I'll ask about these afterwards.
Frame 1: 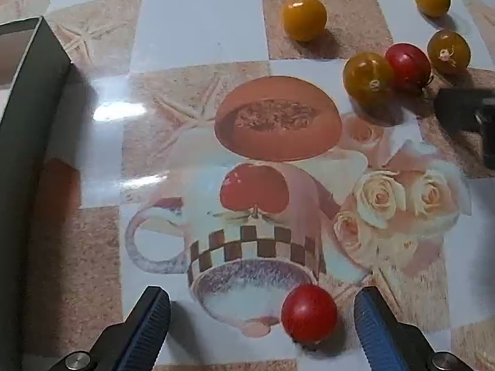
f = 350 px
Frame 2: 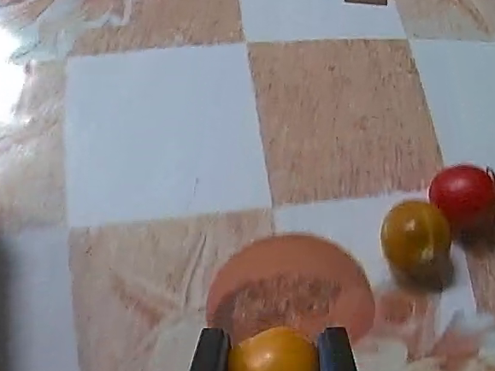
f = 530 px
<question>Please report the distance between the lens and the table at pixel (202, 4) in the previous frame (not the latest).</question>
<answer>159 mm or so.</answer>
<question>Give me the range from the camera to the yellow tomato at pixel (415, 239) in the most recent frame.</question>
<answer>The yellow tomato at pixel (415, 239) in the most recent frame sits about 155 mm away.</answer>
